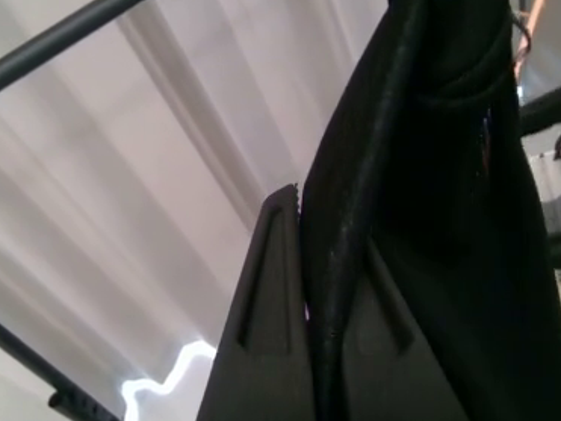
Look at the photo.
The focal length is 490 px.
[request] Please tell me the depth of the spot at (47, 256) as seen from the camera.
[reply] Approx. 103.2 cm
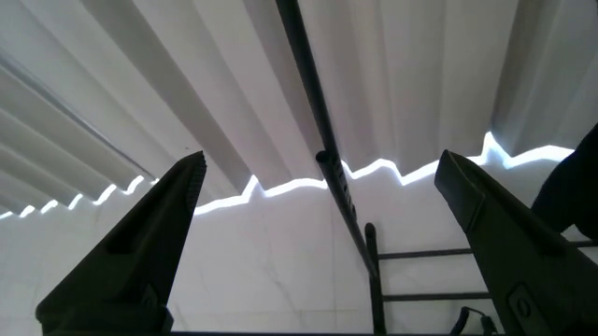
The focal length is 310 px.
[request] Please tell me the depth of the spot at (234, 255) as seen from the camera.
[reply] Approx. 122.8 cm
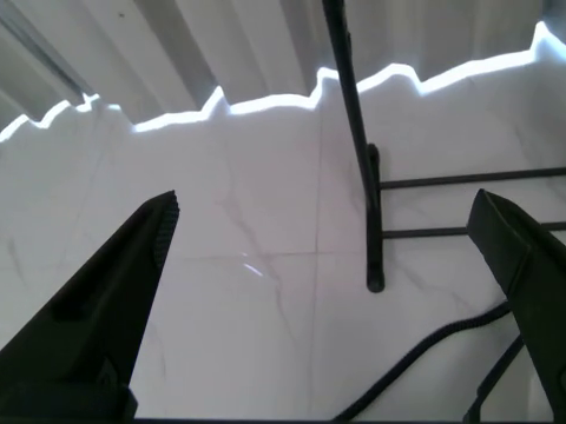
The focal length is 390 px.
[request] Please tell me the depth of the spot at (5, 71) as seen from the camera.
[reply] Approx. 129.4 cm
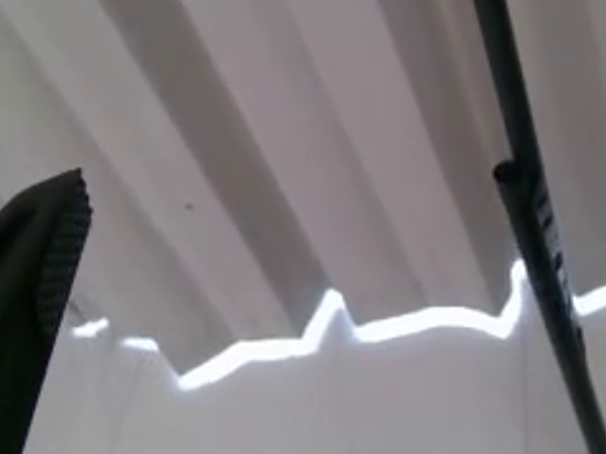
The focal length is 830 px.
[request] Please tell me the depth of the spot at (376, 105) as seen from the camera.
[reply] Approx. 112.5 cm
